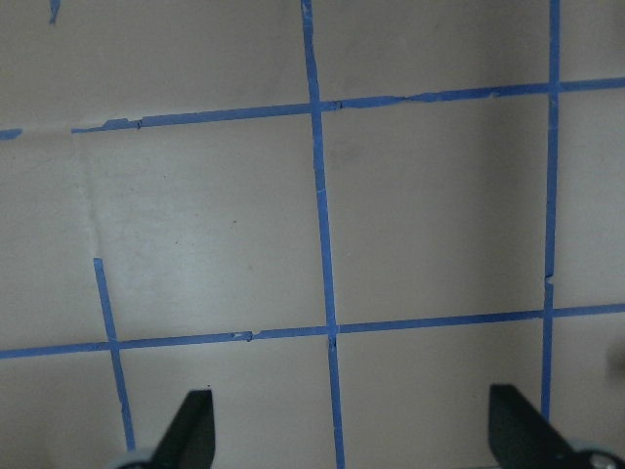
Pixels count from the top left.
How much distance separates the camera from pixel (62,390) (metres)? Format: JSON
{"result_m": 0.526}
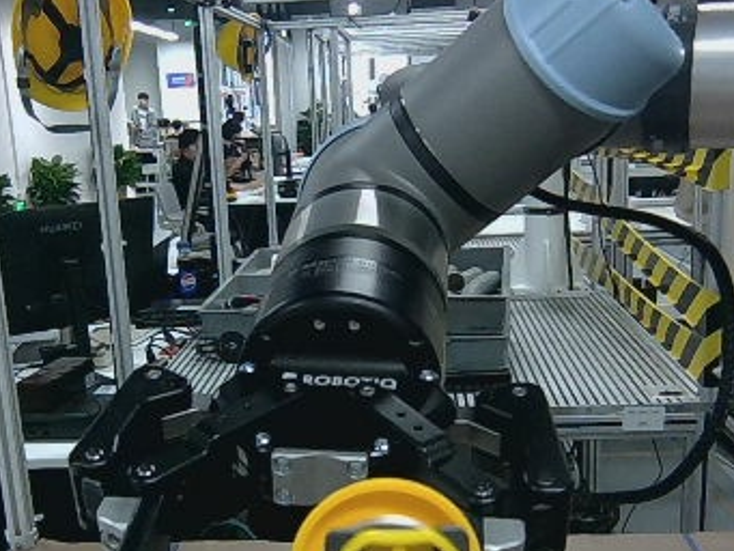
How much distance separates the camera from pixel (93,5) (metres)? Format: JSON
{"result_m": 1.841}
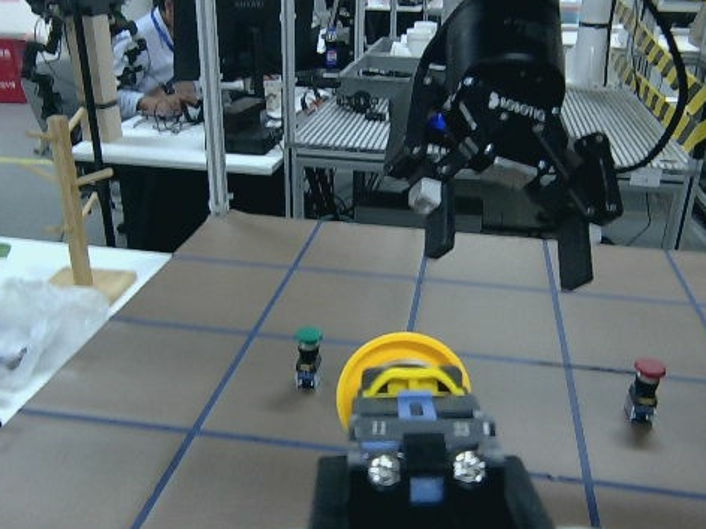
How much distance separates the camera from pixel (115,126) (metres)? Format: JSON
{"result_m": 2.311}
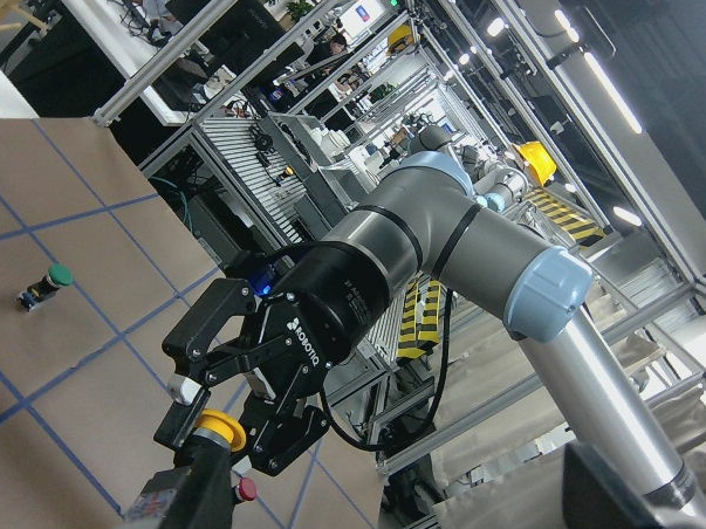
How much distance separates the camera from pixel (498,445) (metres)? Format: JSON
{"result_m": 2.332}
